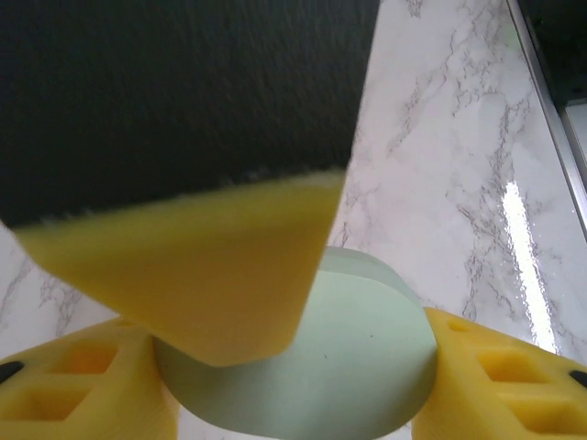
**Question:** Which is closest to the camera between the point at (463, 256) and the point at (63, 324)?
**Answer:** the point at (463, 256)

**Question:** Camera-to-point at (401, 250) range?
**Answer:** Roughly 34.3 cm.

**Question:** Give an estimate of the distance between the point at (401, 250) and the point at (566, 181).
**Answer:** Approximately 16.5 cm.

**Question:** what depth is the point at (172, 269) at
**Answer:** Somewhere near 3.9 cm.

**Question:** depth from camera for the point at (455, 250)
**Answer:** 33.1 cm.

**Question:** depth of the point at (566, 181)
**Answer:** Somewhere near 33.0 cm.

